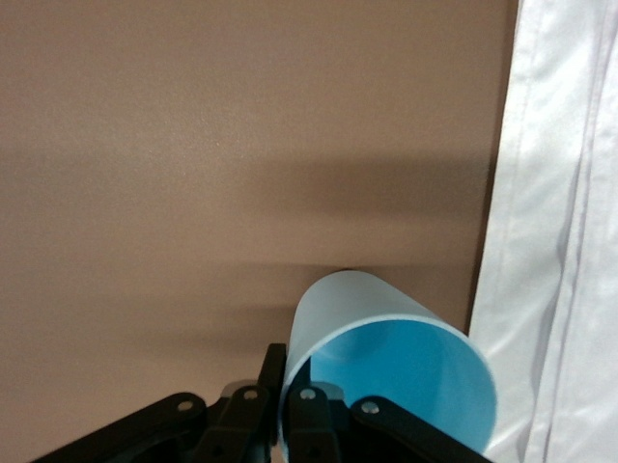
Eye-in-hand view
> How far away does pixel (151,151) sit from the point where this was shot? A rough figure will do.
Roughly 0.19 metres.
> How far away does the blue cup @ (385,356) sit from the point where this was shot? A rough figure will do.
Roughly 0.20 metres.
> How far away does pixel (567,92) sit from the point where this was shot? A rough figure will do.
Roughly 0.18 metres.
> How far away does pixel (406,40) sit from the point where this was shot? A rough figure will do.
Roughly 0.18 metres.
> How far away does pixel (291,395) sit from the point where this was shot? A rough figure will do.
Roughly 0.12 metres.
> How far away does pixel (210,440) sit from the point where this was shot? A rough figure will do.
Roughly 0.09 metres.
